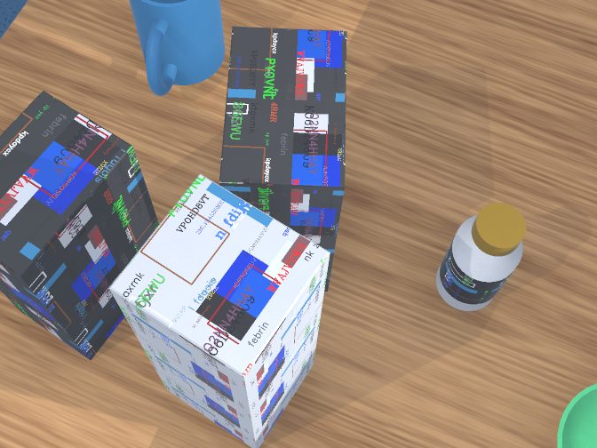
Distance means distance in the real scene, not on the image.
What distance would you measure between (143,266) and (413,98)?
0.342 meters

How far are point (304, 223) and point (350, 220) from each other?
0.437 feet

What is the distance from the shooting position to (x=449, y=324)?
56.0cm

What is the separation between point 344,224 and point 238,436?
0.170 m

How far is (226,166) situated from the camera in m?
0.420

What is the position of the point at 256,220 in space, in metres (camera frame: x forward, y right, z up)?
(0.366, -0.019, 0.001)

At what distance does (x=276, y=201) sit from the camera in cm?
43.6

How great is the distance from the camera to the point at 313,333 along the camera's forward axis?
45.8cm

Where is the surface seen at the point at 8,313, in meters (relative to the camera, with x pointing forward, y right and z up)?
(0.556, -0.200, -0.062)

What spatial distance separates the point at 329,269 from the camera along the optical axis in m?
0.527

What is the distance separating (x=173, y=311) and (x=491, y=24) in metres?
0.434

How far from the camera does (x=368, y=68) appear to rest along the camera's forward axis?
0.645 metres

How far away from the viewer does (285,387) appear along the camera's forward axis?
0.476m

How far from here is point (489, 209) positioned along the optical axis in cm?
48.6

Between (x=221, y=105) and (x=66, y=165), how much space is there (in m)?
0.226

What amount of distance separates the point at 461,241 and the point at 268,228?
0.594 feet

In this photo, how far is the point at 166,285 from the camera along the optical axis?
0.352 meters

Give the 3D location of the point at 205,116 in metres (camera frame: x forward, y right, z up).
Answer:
(0.624, -0.072, 0.084)
